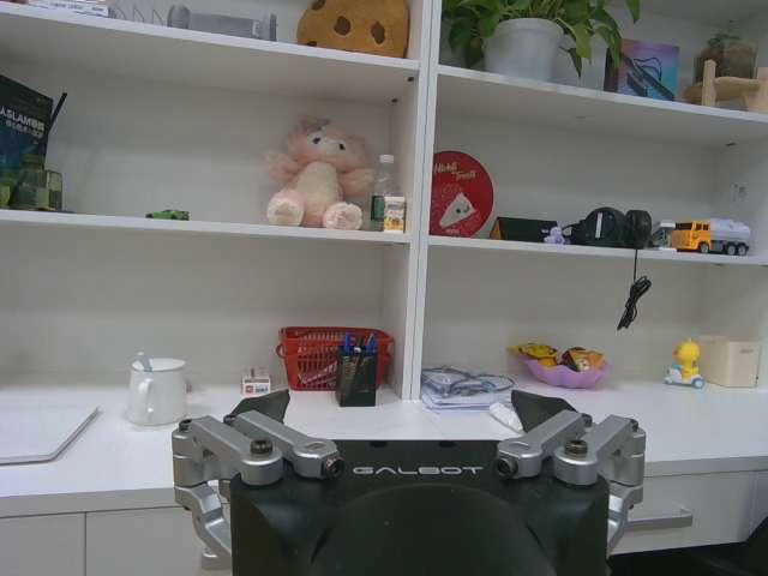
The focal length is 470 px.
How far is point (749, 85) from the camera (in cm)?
117.3
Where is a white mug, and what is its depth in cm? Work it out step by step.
Location: (157, 391)
Edges: (155, 426), (161, 358)
Apparent span = √((161 − 155)² + (426 − 358)²) = 68 px
Actual span ≈ 11.3 cm
Distance = focal length × actual span ÷ apparent span = 470 × 11.3 ÷ 68 = 78.1 cm
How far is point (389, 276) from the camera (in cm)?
112.4
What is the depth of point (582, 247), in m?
1.045
